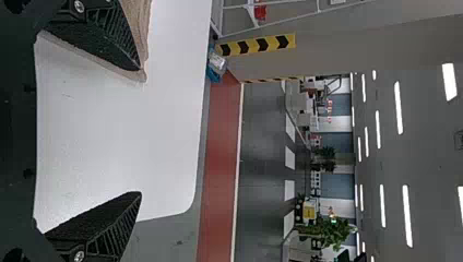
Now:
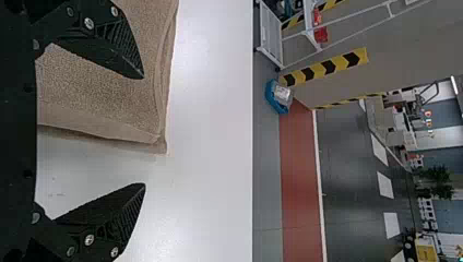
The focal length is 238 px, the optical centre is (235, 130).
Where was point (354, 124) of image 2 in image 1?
[274, 103]
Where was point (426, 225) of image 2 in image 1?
[313, 192]
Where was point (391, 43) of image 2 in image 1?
[315, 34]
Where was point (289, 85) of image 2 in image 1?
[225, 55]
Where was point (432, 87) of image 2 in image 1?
[337, 81]
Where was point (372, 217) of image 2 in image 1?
[276, 184]
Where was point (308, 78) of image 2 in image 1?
[243, 51]
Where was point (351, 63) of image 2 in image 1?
[281, 45]
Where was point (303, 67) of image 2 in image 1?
[239, 39]
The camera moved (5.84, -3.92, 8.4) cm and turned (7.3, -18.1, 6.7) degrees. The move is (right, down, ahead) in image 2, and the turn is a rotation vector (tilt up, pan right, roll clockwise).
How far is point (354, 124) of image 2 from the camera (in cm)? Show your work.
Match in image 1: (274, 103)
Lens distortion: small
Corrected for the turn = (274, 103) rotated by (-7.3, 18.1, -6.7) degrees = (356, 123)
Shift in x = 356 − 354 = 2 px, too small to triangulate
Depth ≈ 471.0 cm
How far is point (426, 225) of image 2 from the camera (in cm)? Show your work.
Match in image 1: (313, 192)
Lens distortion: small
Corrected for the turn = (313, 192) rotated by (-7.3, 18.1, -6.7) degrees = (427, 224)
Shift in x = 427 − 426 = 1 px, too small to triangulate
Depth ≈ 1116.8 cm
